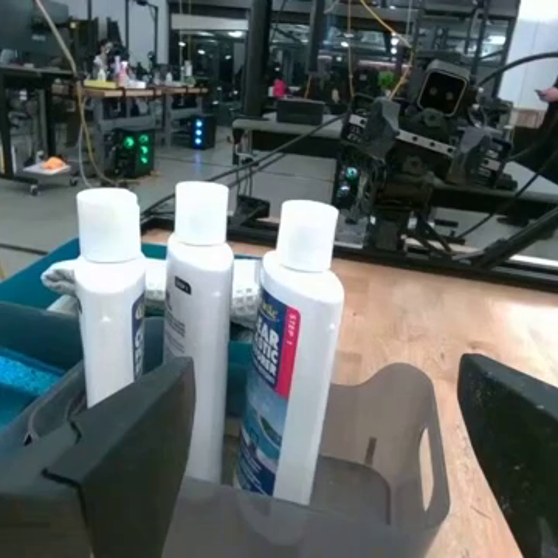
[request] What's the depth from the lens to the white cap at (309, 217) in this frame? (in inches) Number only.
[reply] 9.0
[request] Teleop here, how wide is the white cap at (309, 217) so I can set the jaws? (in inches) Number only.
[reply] 1.0
